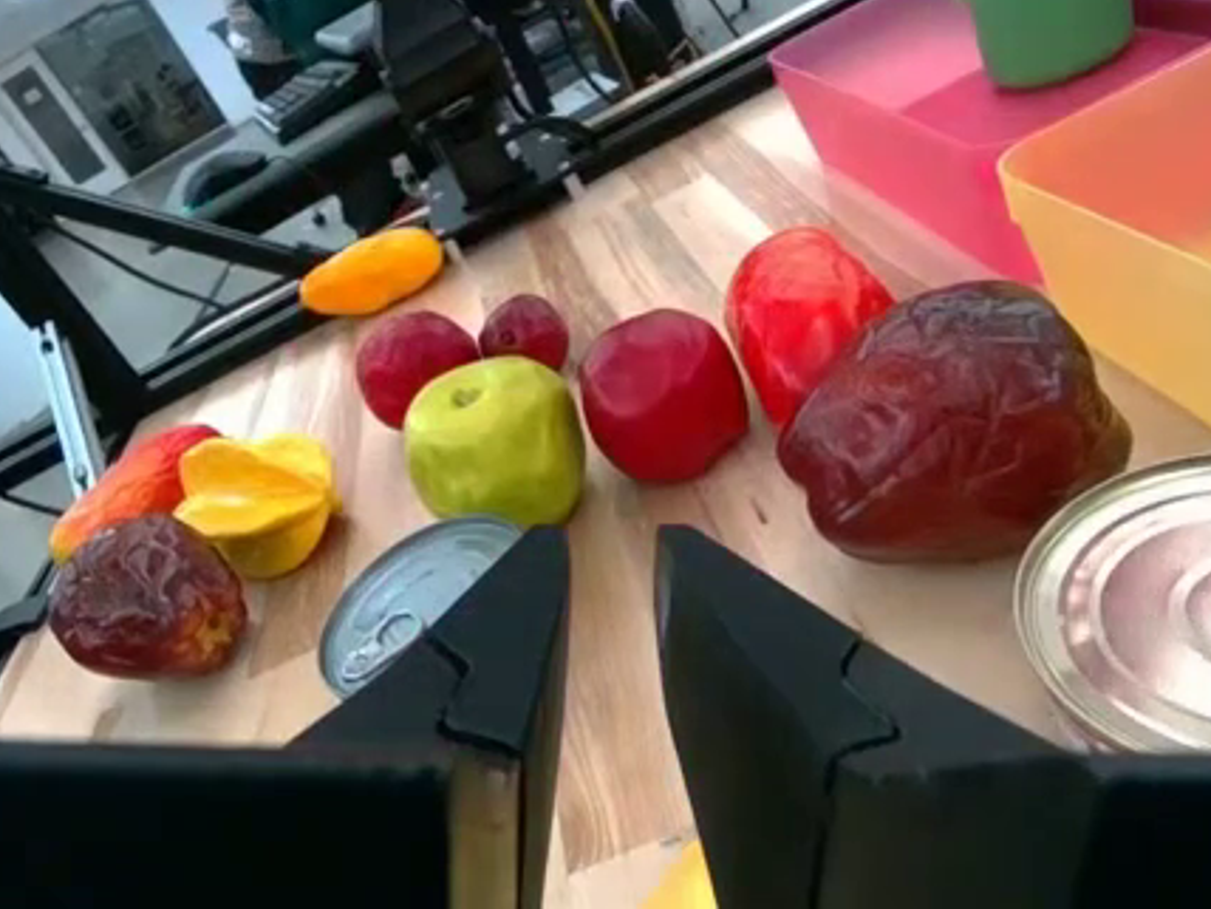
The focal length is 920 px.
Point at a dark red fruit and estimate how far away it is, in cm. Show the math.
Position in the image: (527, 329)
Edge pixels: (488, 321), (565, 337)
Size in pixels = sqrt((565 - 488)**2 + (337 - 321)**2) = 79 px
Real size ~ 4.2 cm
Depth = focal length * real size / size in pixels = 920 * 4.2 / 79 = 48.9 cm
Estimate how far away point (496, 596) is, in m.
0.08
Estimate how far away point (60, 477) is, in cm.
79.8
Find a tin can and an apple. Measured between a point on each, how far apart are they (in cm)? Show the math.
Tin can: pixel (425, 570), depth ~ 34.6 cm
Apple: pixel (496, 443), depth ~ 35.6 cm
Offset across the image ~ 5.4 cm
Depth offset = 35.6 - 34.6 = 1.0 cm
Distance = sqrt(offset across the image**2 + depth offset**2) = sqrt(5.4**2 + 1.0**2) = 5.5 cm
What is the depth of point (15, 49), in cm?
434.3
